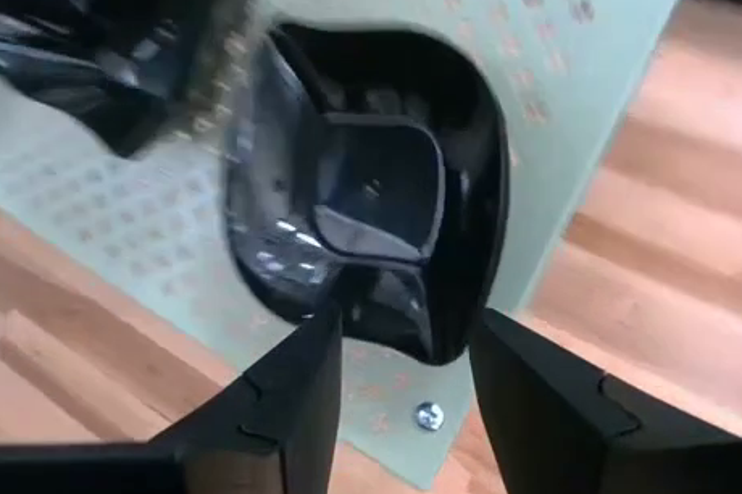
Looking down the gripper's axis, how far ahead of the tips is the wavy black dish at (370, 147)? Tell me briefly.
Answer:
Estimated 5.7 centimeters.
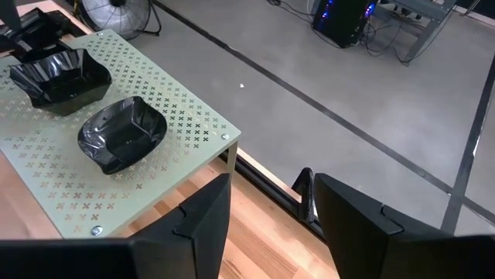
Looking down the gripper's axis, how far ahead of the tips is the small glossy black square dish at (122, 132)? Tell me briefly.
Answer:
Estimated 18.4 centimeters.
